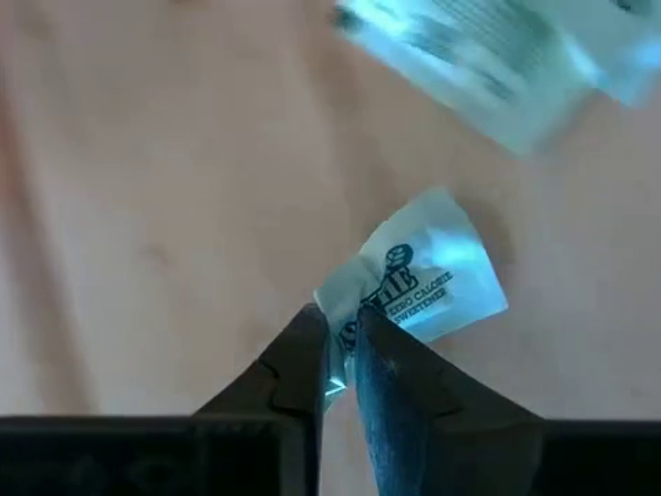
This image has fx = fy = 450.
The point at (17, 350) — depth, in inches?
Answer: 5.0 in.
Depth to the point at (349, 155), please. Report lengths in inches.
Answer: 4.8 in.
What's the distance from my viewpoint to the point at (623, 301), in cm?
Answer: 11.3 cm.
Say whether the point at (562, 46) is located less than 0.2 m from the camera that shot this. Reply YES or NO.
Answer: YES.
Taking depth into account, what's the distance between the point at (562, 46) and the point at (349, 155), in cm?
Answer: 6.0 cm.
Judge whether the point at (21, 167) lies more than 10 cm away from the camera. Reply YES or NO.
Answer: YES.
